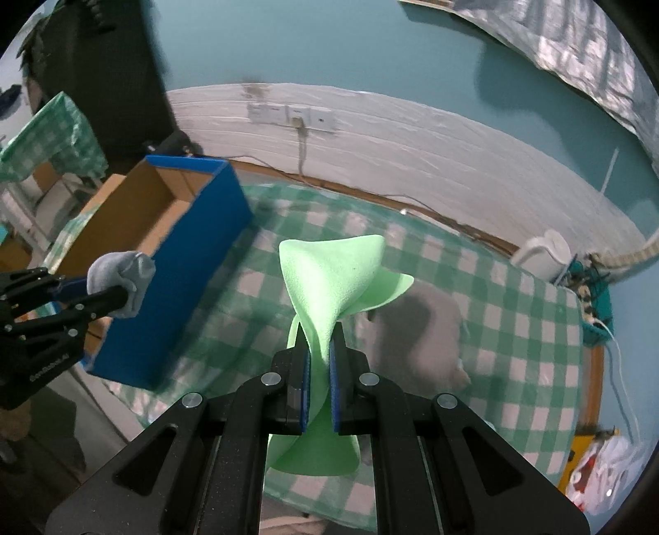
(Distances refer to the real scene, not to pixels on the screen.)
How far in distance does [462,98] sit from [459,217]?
0.437 metres

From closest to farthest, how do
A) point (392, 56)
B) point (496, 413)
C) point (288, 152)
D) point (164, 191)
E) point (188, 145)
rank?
1. point (496, 413)
2. point (164, 191)
3. point (392, 56)
4. point (288, 152)
5. point (188, 145)

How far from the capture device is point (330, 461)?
0.352 ft

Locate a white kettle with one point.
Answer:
[544, 251]

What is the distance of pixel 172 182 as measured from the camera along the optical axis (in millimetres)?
399

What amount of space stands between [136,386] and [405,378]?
12.71 inches

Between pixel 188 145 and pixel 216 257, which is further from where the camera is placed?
pixel 188 145

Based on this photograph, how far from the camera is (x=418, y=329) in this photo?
0.242 m

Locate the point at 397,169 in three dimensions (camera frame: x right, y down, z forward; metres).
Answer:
(0.261, -0.324, 0.774)

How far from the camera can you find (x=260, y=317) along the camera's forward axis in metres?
0.315

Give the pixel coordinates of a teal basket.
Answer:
[601, 298]

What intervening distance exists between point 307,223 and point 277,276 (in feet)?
0.314

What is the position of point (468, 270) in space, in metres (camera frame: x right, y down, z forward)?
(0.224, 0.006, 0.334)

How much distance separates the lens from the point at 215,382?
0.266m

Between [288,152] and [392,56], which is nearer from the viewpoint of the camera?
[392,56]

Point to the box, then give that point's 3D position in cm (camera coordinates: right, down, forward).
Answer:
(194, 264), at (-15.9, -0.4, 29.8)

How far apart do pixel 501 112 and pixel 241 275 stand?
2.381 ft

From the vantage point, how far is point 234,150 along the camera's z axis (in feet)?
3.343

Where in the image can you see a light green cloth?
(330, 280)

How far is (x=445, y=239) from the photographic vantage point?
35.0 centimetres

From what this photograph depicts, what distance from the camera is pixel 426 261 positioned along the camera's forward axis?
348 millimetres
